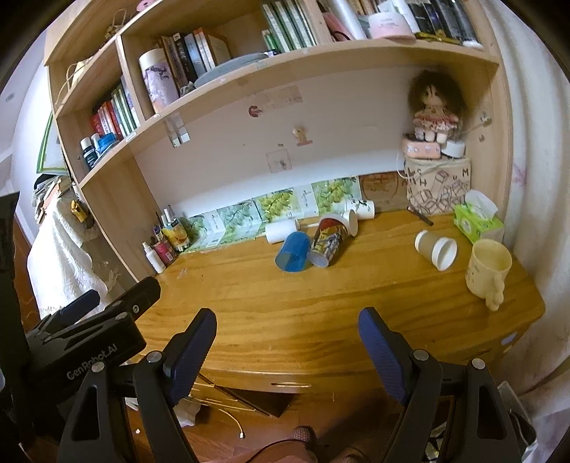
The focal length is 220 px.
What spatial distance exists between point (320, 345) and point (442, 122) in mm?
600

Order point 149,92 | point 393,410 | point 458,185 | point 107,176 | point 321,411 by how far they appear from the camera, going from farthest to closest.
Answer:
point 321,411 → point 393,410 → point 107,176 → point 458,185 → point 149,92

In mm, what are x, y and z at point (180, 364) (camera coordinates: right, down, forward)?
(-42, 44, 70)

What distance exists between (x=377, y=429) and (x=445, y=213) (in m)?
0.890

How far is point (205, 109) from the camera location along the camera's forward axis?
48.0 centimetres

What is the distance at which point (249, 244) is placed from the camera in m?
0.695

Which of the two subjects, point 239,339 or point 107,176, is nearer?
point 239,339

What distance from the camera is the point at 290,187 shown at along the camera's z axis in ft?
2.301

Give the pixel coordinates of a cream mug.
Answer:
(488, 272)

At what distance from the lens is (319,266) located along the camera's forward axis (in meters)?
0.512

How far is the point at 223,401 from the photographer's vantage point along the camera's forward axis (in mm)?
660

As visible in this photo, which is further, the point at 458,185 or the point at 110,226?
the point at 110,226

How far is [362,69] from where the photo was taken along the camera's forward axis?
43.2cm

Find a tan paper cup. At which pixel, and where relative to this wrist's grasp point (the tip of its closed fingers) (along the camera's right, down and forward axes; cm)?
(435, 249), offset (29.0, -4.1, 24.0)

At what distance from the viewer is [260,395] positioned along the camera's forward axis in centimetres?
72.2

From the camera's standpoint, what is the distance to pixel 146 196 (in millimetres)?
733

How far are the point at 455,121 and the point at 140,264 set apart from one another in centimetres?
109.4

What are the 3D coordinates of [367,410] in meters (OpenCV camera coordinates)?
(0.350, 0.703, 0.743)

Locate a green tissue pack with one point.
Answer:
[479, 223]

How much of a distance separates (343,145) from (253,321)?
54.5 centimetres
